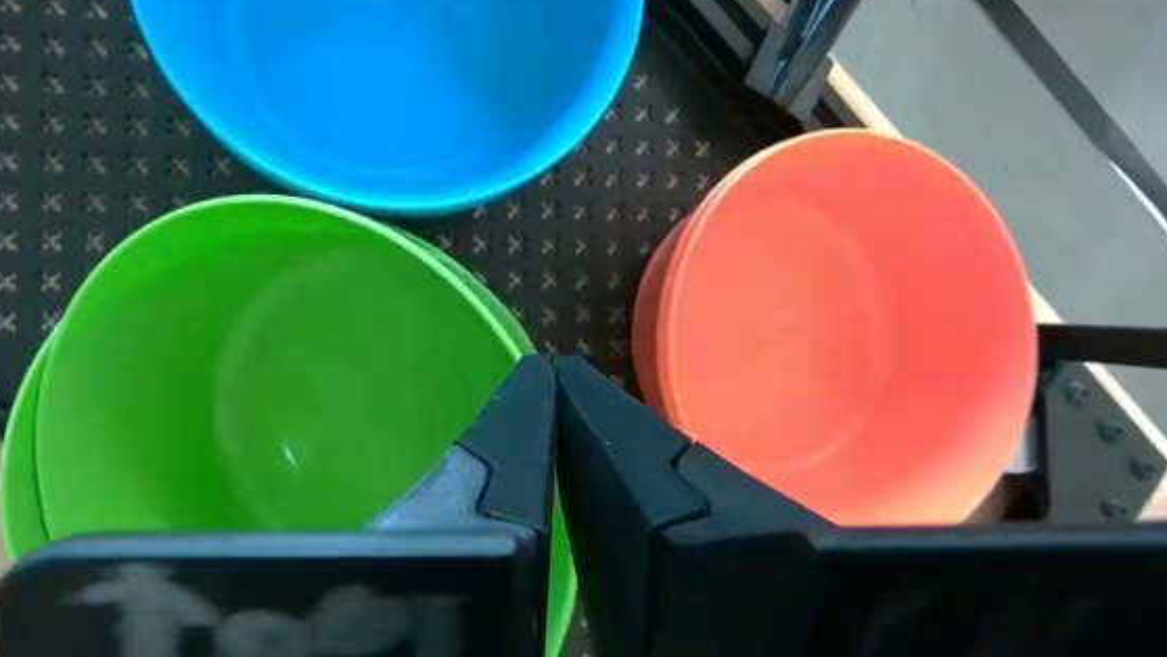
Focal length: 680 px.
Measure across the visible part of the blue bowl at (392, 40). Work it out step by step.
True size ≈ 10.8 cm
Opposite edges: (155, 58), (630, 58)
Size in pixels = 630 - 155 = 475 px
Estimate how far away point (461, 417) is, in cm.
17.7
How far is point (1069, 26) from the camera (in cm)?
136.8
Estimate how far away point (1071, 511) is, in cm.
23.6
